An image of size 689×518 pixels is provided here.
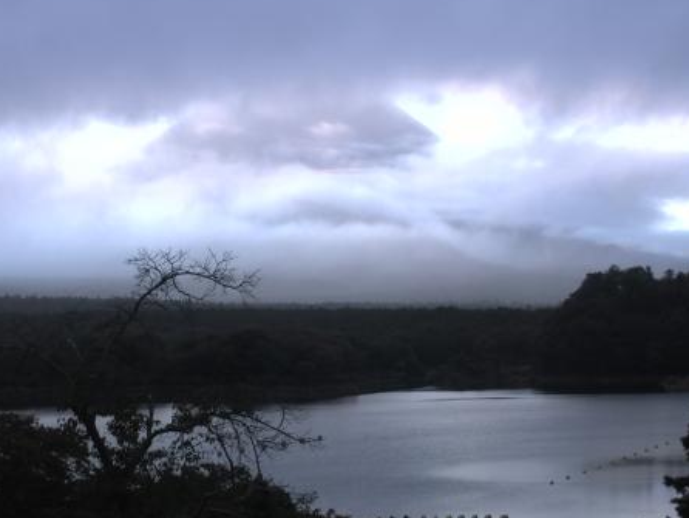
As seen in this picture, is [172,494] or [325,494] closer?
[172,494]

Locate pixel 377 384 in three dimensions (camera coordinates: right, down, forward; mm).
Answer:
(2160, 8147, 71664)

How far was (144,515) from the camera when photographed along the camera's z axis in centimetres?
739

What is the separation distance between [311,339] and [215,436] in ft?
184

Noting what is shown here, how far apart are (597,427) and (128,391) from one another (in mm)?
47180

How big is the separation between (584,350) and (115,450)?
71299mm

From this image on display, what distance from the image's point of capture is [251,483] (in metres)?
7.64

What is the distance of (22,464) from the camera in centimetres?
942

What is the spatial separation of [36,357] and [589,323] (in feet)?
234

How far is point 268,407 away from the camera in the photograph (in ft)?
27.6

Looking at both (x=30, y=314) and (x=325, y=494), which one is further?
(x=325, y=494)

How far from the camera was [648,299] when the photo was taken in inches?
3152

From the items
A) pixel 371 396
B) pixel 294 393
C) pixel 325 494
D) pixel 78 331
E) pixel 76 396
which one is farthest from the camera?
pixel 371 396

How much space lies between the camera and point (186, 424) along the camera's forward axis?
7260 millimetres

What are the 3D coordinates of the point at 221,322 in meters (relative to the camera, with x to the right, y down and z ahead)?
(-6.23, 3.22, 55.86)

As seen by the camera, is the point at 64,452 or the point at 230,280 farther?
the point at 64,452

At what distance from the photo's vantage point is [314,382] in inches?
2379

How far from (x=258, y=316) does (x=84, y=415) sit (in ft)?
232

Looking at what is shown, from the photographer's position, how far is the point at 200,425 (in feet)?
24.3

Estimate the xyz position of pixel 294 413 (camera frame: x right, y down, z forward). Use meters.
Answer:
(-0.38, 1.18, 8.40)

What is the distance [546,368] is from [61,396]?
7324 cm

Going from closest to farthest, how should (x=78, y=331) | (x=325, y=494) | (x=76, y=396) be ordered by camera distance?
(x=76, y=396) → (x=78, y=331) → (x=325, y=494)

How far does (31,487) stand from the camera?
9378 mm
